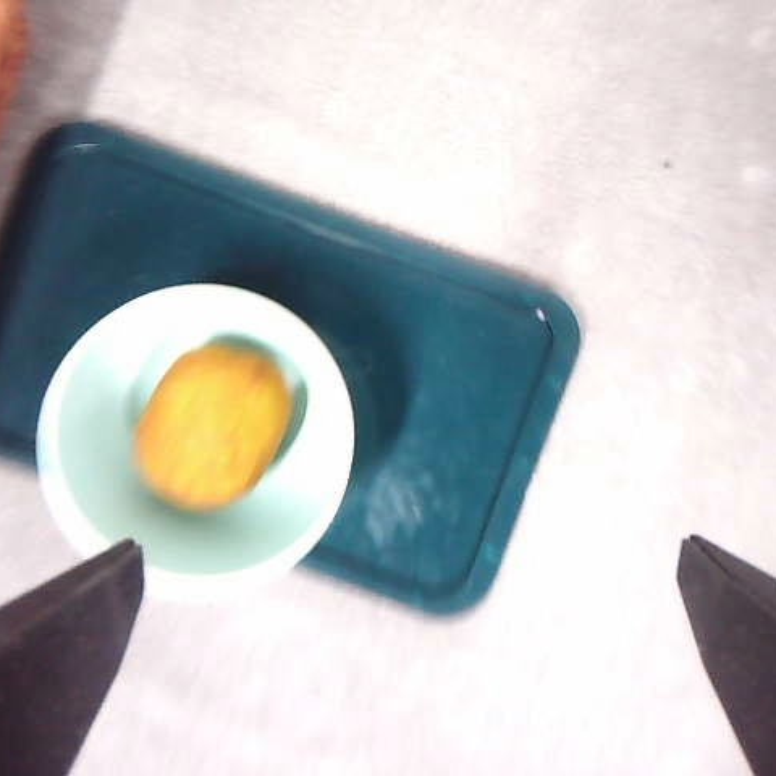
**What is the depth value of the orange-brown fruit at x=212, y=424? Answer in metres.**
0.294 m

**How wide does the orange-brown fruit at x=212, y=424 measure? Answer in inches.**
2.2 in

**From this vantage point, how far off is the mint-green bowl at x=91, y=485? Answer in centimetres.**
29.8 cm

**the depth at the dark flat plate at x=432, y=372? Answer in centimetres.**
33.8 cm

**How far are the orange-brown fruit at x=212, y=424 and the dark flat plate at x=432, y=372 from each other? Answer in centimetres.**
10.3 cm

